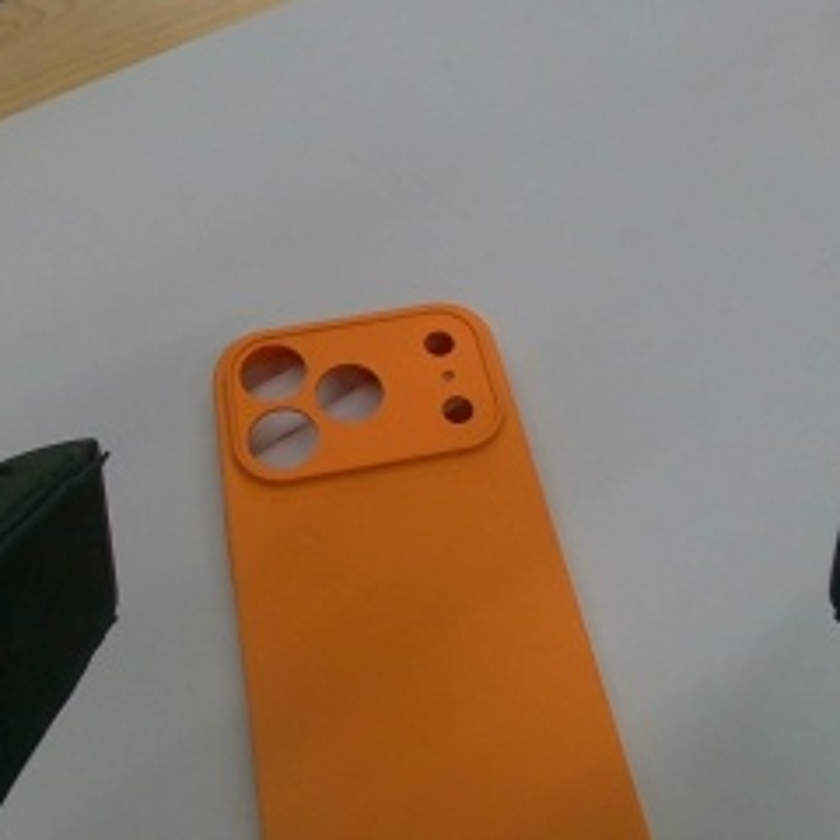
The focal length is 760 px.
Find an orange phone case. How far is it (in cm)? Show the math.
Pixel: (435, 733)
Endpoints: (240, 605), (566, 568)
Span in the image = √((566 − 240)² + (605 − 568)²) = 328 px
True span ≈ 7.5 cm
Distance from the camera = focal length × true span ÷ span in the image = 760 × 7.5 ÷ 328 = 17.4 cm
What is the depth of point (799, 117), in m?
0.26
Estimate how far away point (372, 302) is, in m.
0.22
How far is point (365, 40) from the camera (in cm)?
28.1
